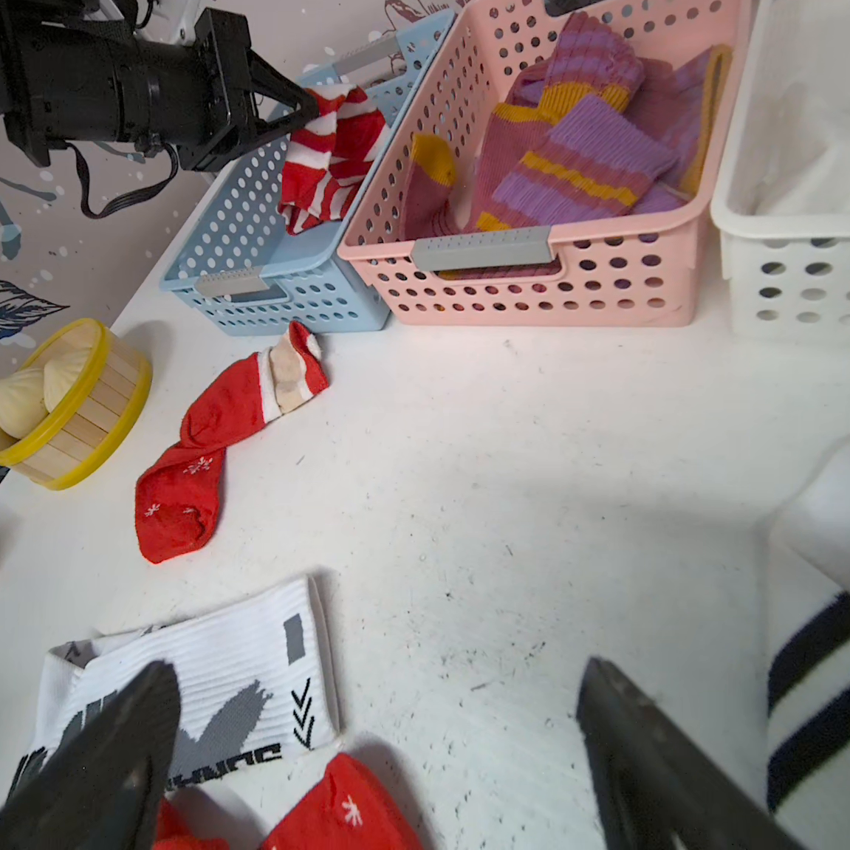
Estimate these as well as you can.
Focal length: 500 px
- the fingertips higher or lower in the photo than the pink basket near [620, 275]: Lower.
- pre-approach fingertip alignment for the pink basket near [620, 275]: Right: 125 mm / up: 27 mm.
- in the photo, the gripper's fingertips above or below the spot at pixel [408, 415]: Below.
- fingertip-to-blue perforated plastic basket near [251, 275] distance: 314 mm.
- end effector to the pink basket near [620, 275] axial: 196 mm.
